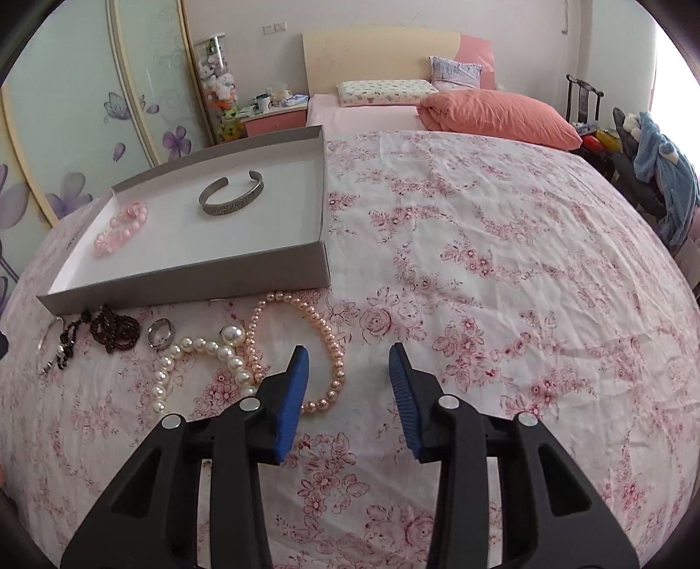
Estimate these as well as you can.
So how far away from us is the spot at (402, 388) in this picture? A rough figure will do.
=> The spot at (402, 388) appears at a camera distance of 4 in.
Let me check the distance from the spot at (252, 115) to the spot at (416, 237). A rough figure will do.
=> From the spot at (252, 115) to the spot at (416, 237) it is 75 in.
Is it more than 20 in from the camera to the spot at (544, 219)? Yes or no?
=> no
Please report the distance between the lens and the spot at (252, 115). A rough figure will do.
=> The spot at (252, 115) sits 60 in from the camera.
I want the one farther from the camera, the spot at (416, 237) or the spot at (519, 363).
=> Of the pair the spot at (416, 237) and the spot at (519, 363), the one farther out is the spot at (416, 237).
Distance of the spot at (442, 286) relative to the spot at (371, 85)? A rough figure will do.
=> The vector from the spot at (371, 85) to the spot at (442, 286) has a length of 73 in.
